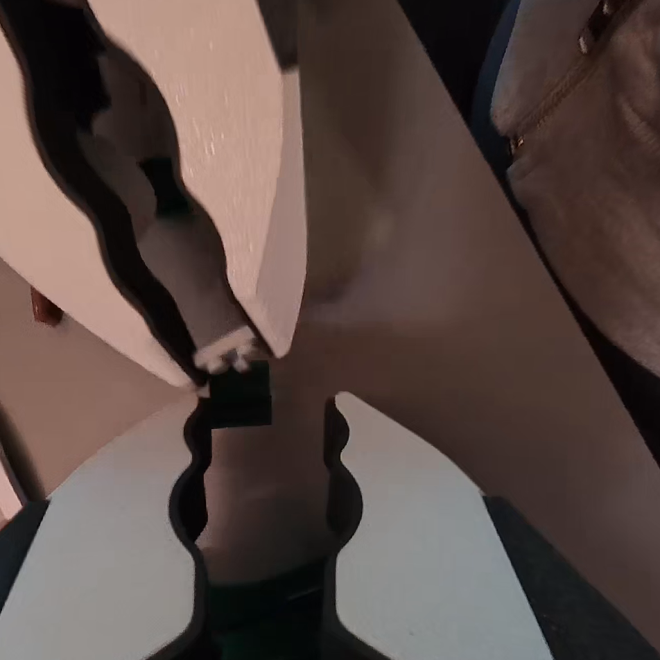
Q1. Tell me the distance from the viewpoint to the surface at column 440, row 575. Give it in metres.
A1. It's about 0.076 metres away.

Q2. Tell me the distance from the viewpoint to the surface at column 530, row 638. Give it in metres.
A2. It's about 0.067 metres away.

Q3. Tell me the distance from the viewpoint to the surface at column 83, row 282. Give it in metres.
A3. It's about 0.115 metres away.

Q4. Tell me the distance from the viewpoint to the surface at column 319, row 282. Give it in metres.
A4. It's about 0.174 metres away.

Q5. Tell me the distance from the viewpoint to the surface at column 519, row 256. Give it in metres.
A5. It's about 0.177 metres away.

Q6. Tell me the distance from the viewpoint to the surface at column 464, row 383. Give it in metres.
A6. It's about 0.167 metres away.

